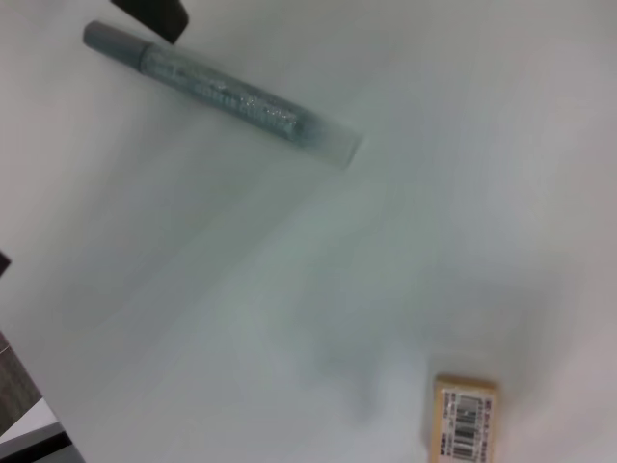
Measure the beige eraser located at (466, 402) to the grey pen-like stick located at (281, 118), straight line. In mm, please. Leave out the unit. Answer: 125
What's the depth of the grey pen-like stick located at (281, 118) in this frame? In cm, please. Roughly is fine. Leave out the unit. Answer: 23
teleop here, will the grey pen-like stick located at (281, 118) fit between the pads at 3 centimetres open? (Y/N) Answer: Y.
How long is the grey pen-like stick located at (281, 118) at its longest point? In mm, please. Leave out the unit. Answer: 130
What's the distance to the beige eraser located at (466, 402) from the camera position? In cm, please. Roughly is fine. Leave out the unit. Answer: 21
